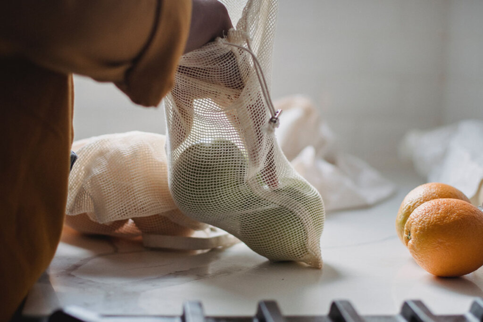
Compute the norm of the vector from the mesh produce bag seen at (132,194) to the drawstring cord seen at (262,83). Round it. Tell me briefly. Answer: roughly 8 inches
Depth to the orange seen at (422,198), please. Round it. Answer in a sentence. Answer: The orange seen at (422,198) sits about 31 inches away.
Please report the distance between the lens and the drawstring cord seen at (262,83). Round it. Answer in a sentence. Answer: It's about 28 inches away.
